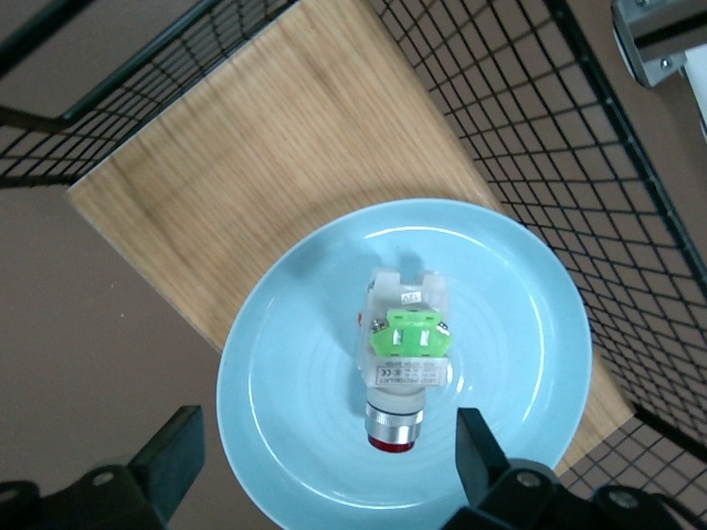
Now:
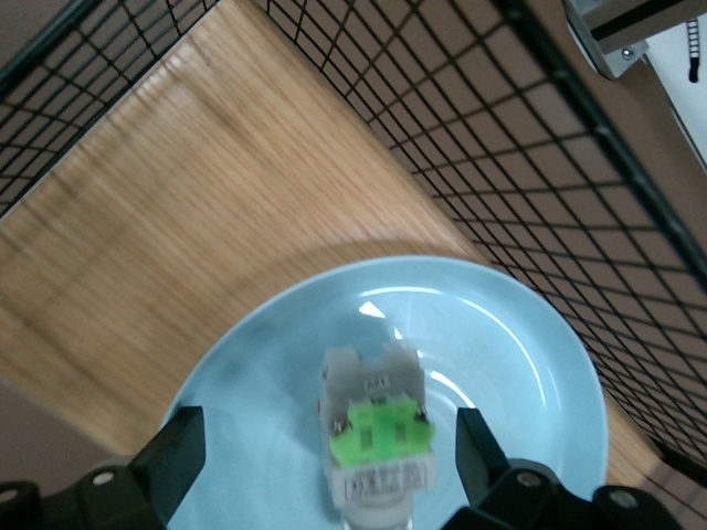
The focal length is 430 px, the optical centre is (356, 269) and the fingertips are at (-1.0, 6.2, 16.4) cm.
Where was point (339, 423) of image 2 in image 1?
[378, 323]
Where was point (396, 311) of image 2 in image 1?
[430, 248]
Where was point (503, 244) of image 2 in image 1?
[526, 203]
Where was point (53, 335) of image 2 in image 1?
[165, 226]
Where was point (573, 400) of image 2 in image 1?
[566, 349]
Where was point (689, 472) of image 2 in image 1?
[657, 427]
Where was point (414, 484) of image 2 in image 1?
[430, 380]
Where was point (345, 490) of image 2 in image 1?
[376, 374]
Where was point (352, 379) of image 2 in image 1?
[393, 291]
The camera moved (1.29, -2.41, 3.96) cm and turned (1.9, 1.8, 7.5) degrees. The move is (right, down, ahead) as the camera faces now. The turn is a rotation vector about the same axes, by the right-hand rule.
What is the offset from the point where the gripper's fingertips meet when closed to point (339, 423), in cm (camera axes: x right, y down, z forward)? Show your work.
Same point in image 1: (378, 323)
Lens distortion: small
Without the rotation = (378, 323) rotated by (-1.9, -1.8, -7.5) degrees = (372, 335)
Disparity in y = 335 - 423 = -88 px
Pixels from centre = 335 - 269 = 66 px
Depth = (focal length * move down - pixels from centre * move ahead) / disparity = (430 * (-2.41) - 66 * 3.96) / (-88) = (-1036.3 - 261.36) / (-88) = -1297.66 / (-88) = 14.7 cm
Right of the camera = (x - centre x) * depth / focal length = (339 - 356) * 14.7 / 430 = -0.6 cm
Down from the camera = (y - centre y) * depth / focal length = (423 - 269) * 14.7 / 430 = 5.3 cm
Offset = (right, down, depth) - fingertips = (-0.6, 5.3, 14.7) - (-1.0, 6.2, 16.4) = (0.4, -0.9, -1.7) cm
Would closing now pinch that exact spot? maybe
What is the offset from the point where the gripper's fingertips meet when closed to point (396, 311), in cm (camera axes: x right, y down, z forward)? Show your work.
Same point in image 1: (430, 248)
Lens distortion: small
Without the rotation = (430, 248) rotated by (-1.9, -1.8, -7.5) degrees = (414, 254)
Disparity in y = 254 - 311 = -57 px
Pixels from centre = 254 - 269 = -15 px
Depth = (focal length * move down - pixels from centre * move ahead) / disparity = (430 * (-2.41) - (-15) * 3.96) / (-57) = (-1036.3 - (-59.4)) / (-57) = -976.9 / (-57) = 17.1 cm
Right of the camera = (x - centre x) * depth / focal length = (396 - 356) * 17.1 / 430 = 1.6 cm
Down from the camera = (y - centre y) * depth / focal length = (311 - 269) * 17.1 / 430 = 1.7 cm
Offset = (right, down, depth) - fingertips = (1.6, 1.7, 17.1) - (-1.0, 6.2, 16.4) = (2.6, -4.5, 0.7) cm
Would closing now pinch that exact spot? no
